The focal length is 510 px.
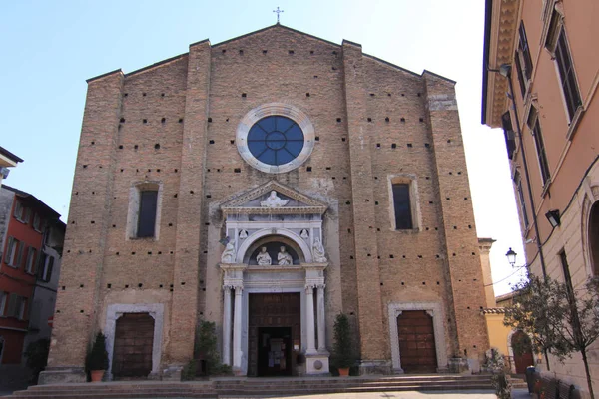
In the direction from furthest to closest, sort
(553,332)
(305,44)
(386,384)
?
(305,44) → (386,384) → (553,332)

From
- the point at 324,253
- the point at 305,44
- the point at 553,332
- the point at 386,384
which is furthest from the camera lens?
the point at 305,44

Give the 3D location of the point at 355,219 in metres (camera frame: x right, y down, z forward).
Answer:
(2.05, 0.74, 18.66)

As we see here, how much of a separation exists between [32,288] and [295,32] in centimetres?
1744

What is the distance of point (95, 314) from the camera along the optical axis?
698 inches

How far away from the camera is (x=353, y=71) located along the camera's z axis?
20.9 m

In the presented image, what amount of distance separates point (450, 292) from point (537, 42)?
1003cm

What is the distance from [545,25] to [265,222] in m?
11.6

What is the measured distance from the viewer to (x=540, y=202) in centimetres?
1275

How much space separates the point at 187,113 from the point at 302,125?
15.1 feet

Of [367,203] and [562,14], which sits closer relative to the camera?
[562,14]

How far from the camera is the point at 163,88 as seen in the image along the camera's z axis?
2102cm

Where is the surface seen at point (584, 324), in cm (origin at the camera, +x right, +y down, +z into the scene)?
(441, 194, 794)

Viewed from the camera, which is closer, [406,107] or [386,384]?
[386,384]

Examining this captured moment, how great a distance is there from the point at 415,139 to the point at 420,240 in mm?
4180

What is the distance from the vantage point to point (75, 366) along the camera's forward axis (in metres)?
16.8

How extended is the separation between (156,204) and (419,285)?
10.3 meters

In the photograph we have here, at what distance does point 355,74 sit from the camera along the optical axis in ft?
68.3

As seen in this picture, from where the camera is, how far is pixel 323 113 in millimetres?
20703

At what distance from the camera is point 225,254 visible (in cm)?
1803

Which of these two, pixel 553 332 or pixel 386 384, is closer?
pixel 553 332

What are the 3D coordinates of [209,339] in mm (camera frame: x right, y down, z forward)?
(-3011, 4675, 17094)

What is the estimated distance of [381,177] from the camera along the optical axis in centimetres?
1970
